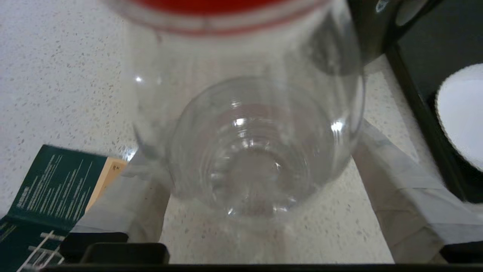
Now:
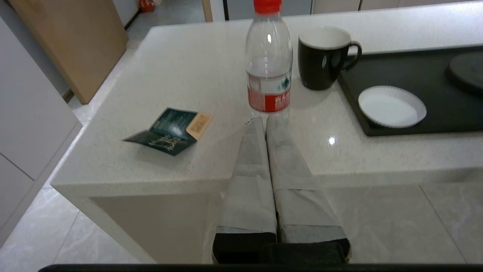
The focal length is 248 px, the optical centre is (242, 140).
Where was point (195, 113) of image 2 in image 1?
[104, 158]
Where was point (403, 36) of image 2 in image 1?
out of view
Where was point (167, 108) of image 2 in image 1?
[43, 147]
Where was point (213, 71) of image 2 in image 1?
[129, 33]
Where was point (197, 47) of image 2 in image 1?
out of view
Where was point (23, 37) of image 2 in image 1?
out of view
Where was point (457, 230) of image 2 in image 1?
hidden
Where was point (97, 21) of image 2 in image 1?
out of view
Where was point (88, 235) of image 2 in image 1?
hidden
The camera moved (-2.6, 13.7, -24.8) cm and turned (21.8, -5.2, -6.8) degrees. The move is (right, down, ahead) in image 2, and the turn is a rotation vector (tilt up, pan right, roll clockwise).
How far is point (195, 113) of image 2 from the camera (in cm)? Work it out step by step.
Same point in image 1: (104, 158)
Lens distortion: small
Corrected for the turn = (104, 158) rotated by (-21.8, 5.2, 6.8) degrees = (114, 240)
Disparity in y = 240 - 113 = 127 px
Pixels from centre = 240 - 140 = 100 px
Depth = (focal length × move down - pixels from centre × move ahead) / disparity = (248 × 13.7 - 100 × (-24.8)) / 127 = (3397.6 - (-2480)) / 127 = 5877.6 / 127 = 46.3 cm
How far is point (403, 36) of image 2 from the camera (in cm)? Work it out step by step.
Same point in image 1: out of view, so can't triangulate
Depth by eye ≈ 62.4 cm
